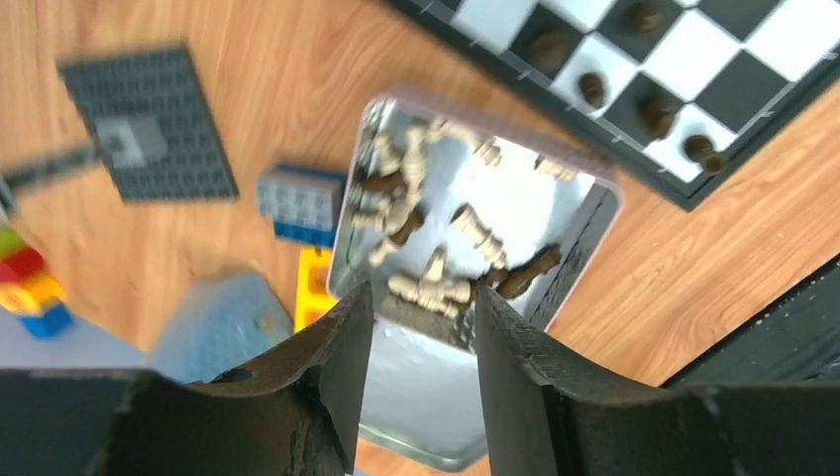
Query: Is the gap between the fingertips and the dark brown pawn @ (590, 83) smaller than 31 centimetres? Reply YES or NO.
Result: YES
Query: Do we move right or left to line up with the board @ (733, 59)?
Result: right
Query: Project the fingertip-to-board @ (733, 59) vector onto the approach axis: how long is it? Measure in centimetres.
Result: 14 centimetres
